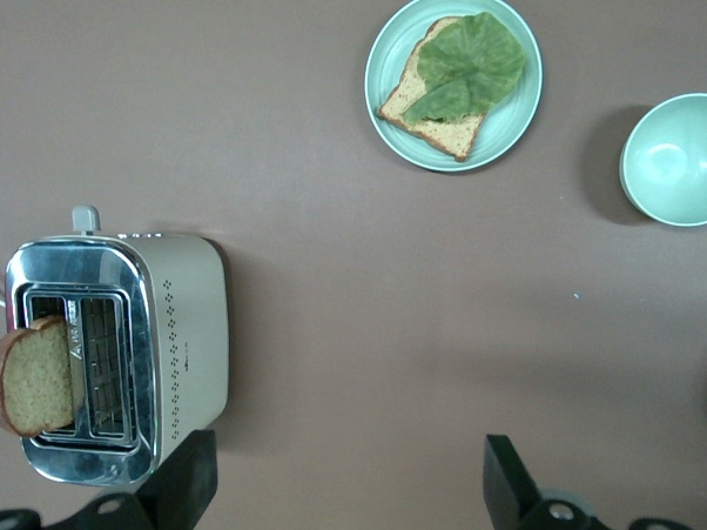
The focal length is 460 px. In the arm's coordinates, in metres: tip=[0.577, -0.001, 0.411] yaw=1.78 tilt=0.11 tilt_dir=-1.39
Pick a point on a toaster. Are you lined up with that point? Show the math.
Toaster: pixel (118, 351)
Where the gripper would land: (407, 308)
Error right in the picture: about -0.270 m
Error up in the picture: about -0.018 m
Picture right, in the arm's axes = (cos(yaw), sin(yaw)) = (cos(1.78), sin(1.78)) = (-0.208, 0.978)
Picture up, in the arm's axes = (-sin(yaw), cos(yaw)) = (-0.978, -0.208)
Move = error right * picture right + error up * picture up = -0.270 * (-0.208, 0.978) + (-0.018) * (-0.978, -0.208) = (0.074, -0.260) m
Goal = tip + move = (0.577, -0.001) + (0.074, -0.260) = (0.651, -0.261) m
Length of the move = sqrt(0.074^2 + (-0.260)^2) = 0.270 m
Lined up (within 0.02 m)? 0.270 >= 0.02, so no
